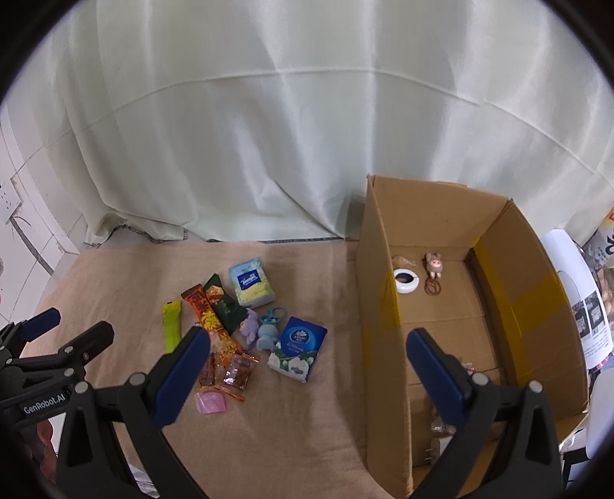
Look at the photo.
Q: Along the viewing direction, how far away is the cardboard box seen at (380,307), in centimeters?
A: 20.2
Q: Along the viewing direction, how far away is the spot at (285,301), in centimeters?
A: 32.9
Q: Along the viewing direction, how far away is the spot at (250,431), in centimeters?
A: 21.7
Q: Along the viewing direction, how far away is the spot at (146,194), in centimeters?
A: 31.4
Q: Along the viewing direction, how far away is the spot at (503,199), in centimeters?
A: 24.9
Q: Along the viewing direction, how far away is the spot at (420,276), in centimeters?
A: 34.6
